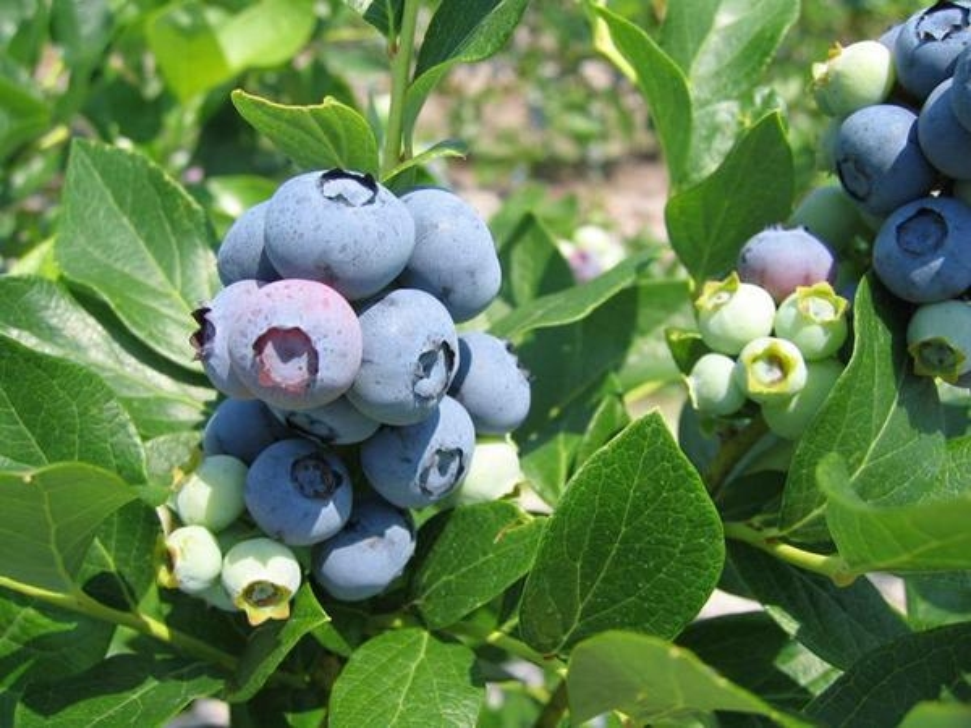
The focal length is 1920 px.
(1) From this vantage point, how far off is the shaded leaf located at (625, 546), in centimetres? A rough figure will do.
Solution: I'd say 22 cm.
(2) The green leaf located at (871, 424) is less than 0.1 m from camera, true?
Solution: No.
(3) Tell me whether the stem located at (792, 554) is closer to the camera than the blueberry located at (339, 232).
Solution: No.
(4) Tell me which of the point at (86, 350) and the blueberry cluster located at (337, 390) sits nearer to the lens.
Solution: Pretty sure it's the blueberry cluster located at (337, 390).
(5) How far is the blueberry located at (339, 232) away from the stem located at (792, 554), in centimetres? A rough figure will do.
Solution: Roughly 7 cm.
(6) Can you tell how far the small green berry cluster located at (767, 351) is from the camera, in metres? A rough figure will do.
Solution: Approximately 0.23 m.
